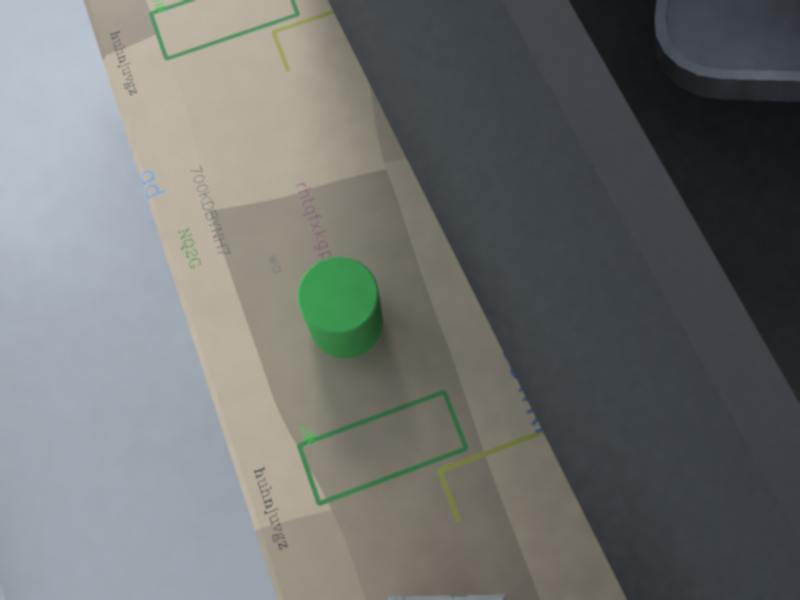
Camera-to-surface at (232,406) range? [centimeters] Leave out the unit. 34.8
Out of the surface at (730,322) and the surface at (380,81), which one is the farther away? surface at (380,81)
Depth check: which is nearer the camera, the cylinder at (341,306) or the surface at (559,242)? surface at (559,242)
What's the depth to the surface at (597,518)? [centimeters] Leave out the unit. 31.7
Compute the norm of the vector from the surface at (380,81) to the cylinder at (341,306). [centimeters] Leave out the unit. 8.1
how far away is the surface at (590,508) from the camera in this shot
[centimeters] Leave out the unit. 32.1
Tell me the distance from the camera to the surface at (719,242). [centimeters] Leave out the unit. 35.6
